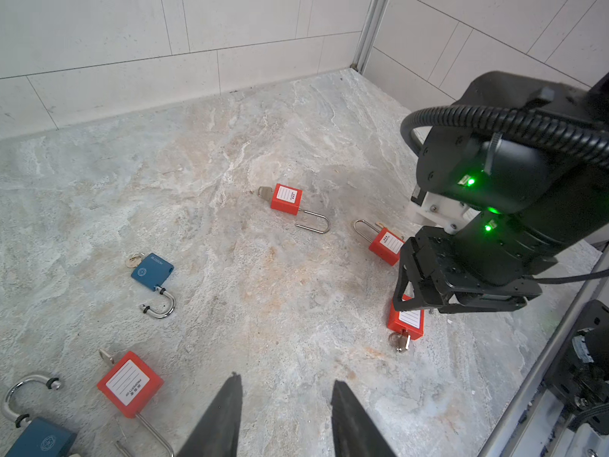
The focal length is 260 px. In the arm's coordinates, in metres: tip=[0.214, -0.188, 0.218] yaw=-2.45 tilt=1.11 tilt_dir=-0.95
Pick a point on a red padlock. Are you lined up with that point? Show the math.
Red padlock: at (385, 246)
Spot straight below the gripper: (253, 427)
Offset right in the image ≈ 0.187 m
Offset up in the image ≈ 0.213 m
Image right, in the arm's axes = (cos(yaw), sin(yaw)) = (cos(-2.45), sin(-2.45)) = (-0.770, -0.638)
Image up, in the arm's axes = (-sin(yaw), cos(yaw)) = (0.638, -0.770)
Move = offset right · image right + offset up · image up = 0.187 · (-0.770, -0.638) + 0.213 · (0.638, -0.770) = (-0.008, -0.283) m
Target = tip + move = (0.214, -0.188) + (-0.008, -0.283) = (0.206, -0.471) m
Length of the move = √((-0.008)² + (-0.283)²) = 0.283 m
Lined up (within 0.02 m)? 0.283 ≥ 0.02, so no
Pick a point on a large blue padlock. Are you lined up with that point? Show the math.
Large blue padlock: at (45, 440)
Spot straight below the gripper: (253, 427)
Offset right in the image ≈ -0.184 m
Offset up in the image ≈ -0.010 m
Image right, in the arm's axes = (cos(yaw), sin(yaw)) = (cos(-2.45), sin(-2.45)) = (-0.770, -0.638)
Image up, in the arm's axes = (-sin(yaw), cos(yaw)) = (0.638, -0.770)
Move = offset right · image right + offset up · image up = -0.184 · (-0.770, -0.638) + (-0.010) · (0.638, -0.770) = (0.135, 0.125) m
Target = tip + move = (0.214, -0.188) + (0.135, 0.125) = (0.349, -0.063) m
Length of the move = √(0.135² + 0.125²) = 0.184 m
Lined up (within 0.02 m)? 0.184 ≥ 0.02, so no
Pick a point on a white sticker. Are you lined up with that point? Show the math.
White sticker: at (128, 381)
Spot straight below the gripper: (253, 427)
Offset right in the image ≈ -0.126 m
Offset up in the image ≈ 0.034 m
Image right, in the arm's axes = (cos(yaw), sin(yaw)) = (cos(-2.45), sin(-2.45)) = (-0.770, -0.638)
Image up, in the arm's axes = (-sin(yaw), cos(yaw)) = (0.638, -0.770)
Move = offset right · image right + offset up · image up = -0.126 · (-0.770, -0.638) + 0.034 · (0.638, -0.770) = (0.119, 0.054) m
Target = tip + move = (0.214, -0.188) + (0.119, 0.054) = (0.333, -0.134) m
Length of the move = √(0.119² + 0.054²) = 0.131 m
Lined up (within 0.02 m)? 0.131 ≥ 0.02, so no
